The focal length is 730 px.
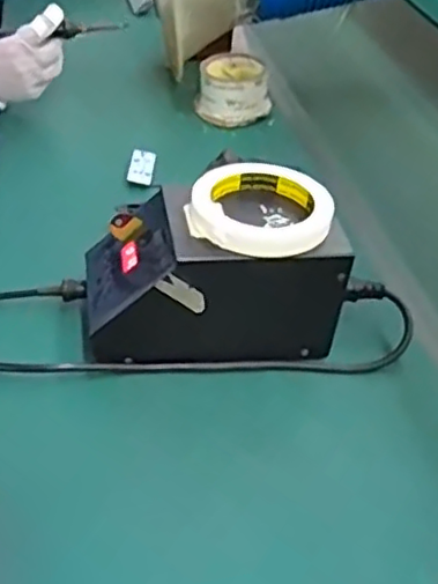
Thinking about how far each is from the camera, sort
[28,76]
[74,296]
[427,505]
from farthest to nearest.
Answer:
[28,76], [74,296], [427,505]

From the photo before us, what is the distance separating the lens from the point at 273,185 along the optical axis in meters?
0.58

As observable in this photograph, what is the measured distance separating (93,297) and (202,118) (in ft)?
1.35

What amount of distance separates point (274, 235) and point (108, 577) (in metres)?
0.27

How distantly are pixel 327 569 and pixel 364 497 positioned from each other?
0.175 feet

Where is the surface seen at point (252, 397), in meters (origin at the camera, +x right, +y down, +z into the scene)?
(0.024, 0.078, 0.546)

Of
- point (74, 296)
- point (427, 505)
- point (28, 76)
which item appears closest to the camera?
point (427, 505)

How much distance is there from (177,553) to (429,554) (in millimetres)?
168

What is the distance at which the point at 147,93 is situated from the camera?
0.94 m

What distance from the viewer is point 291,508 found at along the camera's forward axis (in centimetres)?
51.5

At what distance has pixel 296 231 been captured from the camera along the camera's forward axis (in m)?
0.52

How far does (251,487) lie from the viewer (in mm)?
525

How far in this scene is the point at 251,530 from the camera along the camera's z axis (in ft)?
1.69

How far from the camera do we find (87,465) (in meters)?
0.52

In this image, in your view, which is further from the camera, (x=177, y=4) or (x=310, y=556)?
(x=177, y=4)

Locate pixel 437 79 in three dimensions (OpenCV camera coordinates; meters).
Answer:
(0.297, -0.290, 1.017)

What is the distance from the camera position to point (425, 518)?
484mm

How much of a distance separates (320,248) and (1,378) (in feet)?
0.82

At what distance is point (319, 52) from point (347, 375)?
24.29 inches

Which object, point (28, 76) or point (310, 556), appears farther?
point (28, 76)

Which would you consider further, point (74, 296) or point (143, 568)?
point (74, 296)

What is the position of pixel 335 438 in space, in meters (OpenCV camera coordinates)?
(0.083, 0.105, 0.529)

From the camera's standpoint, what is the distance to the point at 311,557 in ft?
1.63
